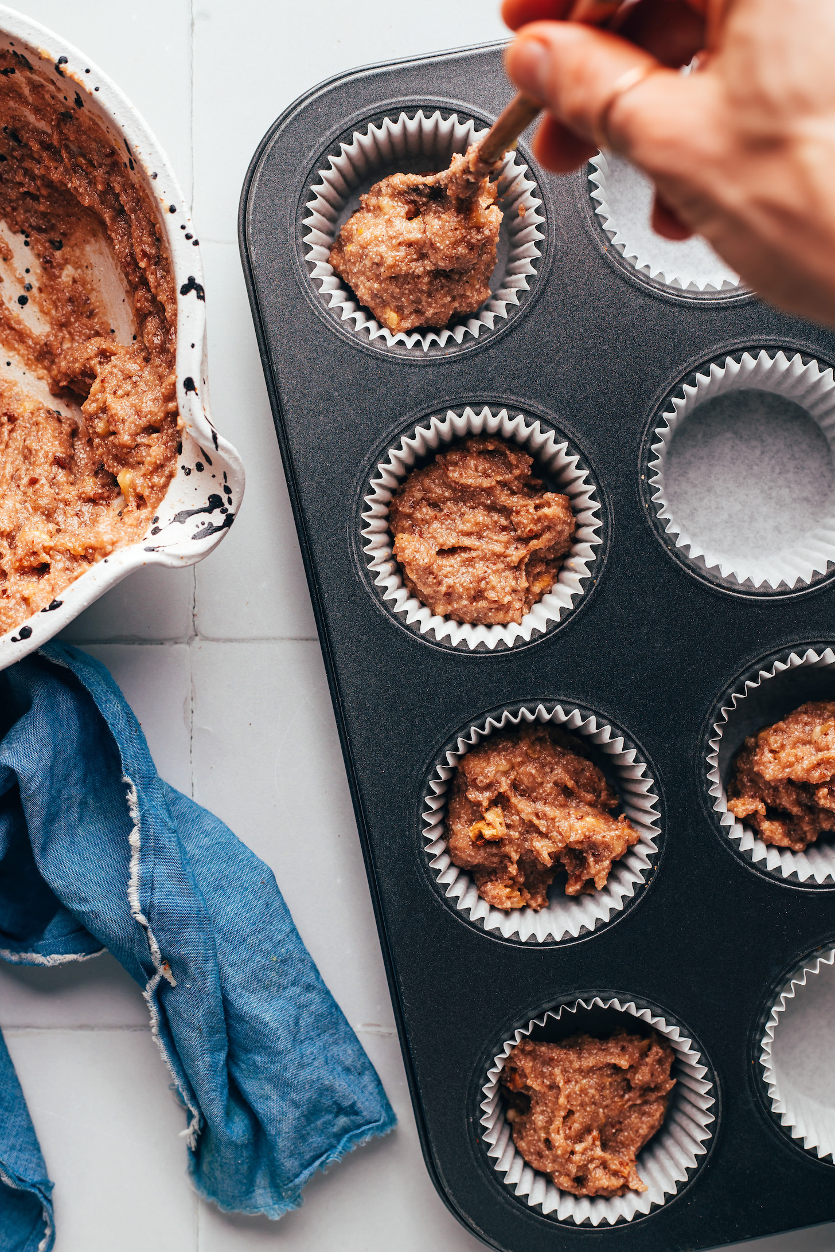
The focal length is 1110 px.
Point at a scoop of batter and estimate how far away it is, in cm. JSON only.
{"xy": [422, 244], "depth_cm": 32.0}
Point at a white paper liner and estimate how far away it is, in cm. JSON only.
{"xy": [560, 478], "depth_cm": 34.1}
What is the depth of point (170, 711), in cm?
37.0
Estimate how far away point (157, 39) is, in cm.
35.9
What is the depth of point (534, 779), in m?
0.334
